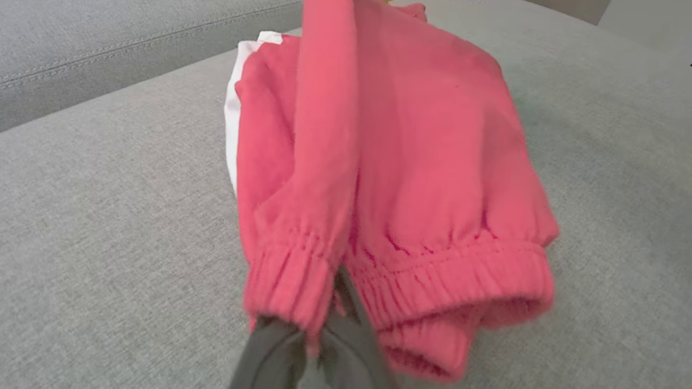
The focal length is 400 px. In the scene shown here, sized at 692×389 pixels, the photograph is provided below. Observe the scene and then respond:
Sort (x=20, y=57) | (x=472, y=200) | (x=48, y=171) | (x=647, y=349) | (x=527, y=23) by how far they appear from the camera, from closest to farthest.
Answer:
(x=472, y=200)
(x=647, y=349)
(x=48, y=171)
(x=20, y=57)
(x=527, y=23)

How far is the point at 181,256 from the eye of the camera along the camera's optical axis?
168 millimetres

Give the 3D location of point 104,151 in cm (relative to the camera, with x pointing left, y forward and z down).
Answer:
(13.9, 21.9, -2.5)

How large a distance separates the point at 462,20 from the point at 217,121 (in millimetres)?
298

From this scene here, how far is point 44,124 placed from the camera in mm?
243

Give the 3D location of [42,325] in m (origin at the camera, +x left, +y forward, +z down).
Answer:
(0.118, 0.137, 0.050)

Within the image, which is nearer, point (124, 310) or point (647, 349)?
point (124, 310)

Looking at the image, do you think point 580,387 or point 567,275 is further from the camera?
point 567,275

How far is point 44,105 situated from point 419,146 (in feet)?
1.27

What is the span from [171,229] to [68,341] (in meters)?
0.06

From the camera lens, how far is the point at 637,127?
12.28 inches

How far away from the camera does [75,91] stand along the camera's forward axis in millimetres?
376

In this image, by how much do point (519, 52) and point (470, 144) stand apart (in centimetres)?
27.8

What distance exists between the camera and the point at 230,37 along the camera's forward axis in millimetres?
482

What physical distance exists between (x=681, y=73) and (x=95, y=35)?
1.920 feet

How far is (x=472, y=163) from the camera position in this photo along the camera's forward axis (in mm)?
142

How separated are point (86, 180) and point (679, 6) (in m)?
1.07

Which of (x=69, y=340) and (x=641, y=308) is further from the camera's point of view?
(x=641, y=308)

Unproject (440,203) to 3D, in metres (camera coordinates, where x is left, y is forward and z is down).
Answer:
(-0.031, 0.131, 0.003)

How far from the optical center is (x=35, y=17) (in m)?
0.38

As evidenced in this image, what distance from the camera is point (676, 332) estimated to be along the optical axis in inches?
7.31

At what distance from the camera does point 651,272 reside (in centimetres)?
20.8

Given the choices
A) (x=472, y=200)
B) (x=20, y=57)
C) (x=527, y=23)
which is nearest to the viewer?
(x=472, y=200)
